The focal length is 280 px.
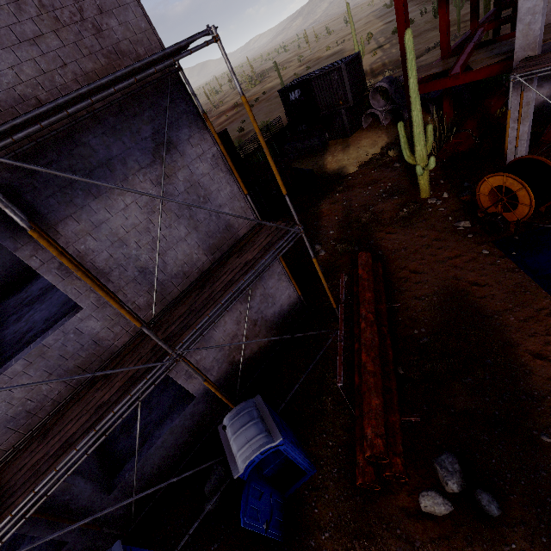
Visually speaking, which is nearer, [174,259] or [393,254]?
[174,259]

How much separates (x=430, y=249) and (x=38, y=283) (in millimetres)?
16849

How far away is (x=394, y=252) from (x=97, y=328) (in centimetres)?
1015

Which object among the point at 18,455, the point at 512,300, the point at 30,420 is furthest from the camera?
the point at 512,300

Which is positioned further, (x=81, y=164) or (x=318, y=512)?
(x=318, y=512)

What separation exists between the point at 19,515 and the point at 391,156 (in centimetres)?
2025

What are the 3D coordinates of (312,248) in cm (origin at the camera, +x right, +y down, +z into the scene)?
(184, -133, 1351)

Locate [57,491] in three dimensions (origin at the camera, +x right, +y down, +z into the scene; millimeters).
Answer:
(-4762, 4706, 6012)

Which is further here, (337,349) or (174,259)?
(337,349)

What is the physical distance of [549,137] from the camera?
36.2 feet

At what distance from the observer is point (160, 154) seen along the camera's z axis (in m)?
5.93

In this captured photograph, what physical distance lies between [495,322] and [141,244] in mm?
9252

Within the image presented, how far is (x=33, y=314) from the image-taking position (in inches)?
385

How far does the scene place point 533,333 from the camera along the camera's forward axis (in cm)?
692

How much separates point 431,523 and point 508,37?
59.5 feet

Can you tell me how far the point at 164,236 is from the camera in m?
6.35

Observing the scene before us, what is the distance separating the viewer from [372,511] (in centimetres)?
575

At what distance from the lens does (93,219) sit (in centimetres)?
539

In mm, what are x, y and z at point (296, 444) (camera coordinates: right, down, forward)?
(509, 4085, 6652)

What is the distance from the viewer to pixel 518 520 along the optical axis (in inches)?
193

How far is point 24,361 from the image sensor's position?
515 cm

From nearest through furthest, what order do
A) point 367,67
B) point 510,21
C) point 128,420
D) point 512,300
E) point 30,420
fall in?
point 30,420, point 512,300, point 128,420, point 510,21, point 367,67

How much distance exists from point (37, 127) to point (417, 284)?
10091mm
